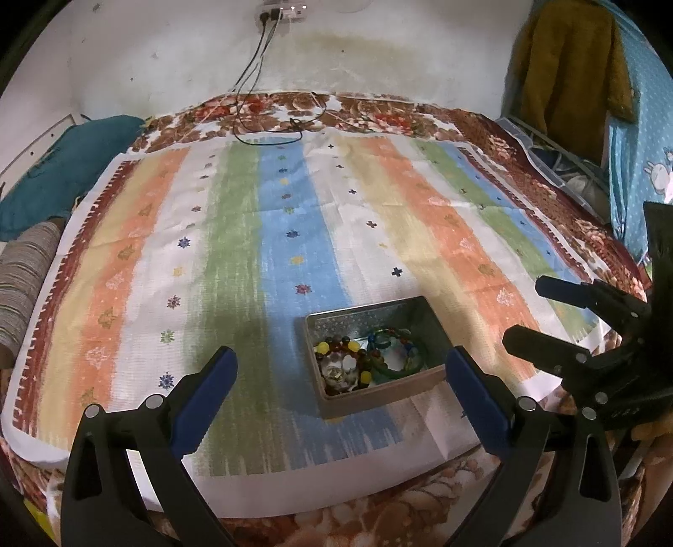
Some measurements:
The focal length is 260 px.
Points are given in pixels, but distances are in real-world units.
How long would a straight line from the spot at (393,196) to the spot at (275,181) be? -> 25.5 centimeters.
From this vantage point, how far off is the spot at (507,105)? -> 94.2 centimeters.
Report the depth difference of the spot at (275,181) with respect to the spot at (176,261). -> 17.1 centimeters.
The spot at (258,431) and the spot at (393,196): how much farther off is the second one? -> 30.9 centimeters.
Which one is closer to the lens, the spot at (252,397) or the spot at (159,113), in this image? -> The spot at (252,397).
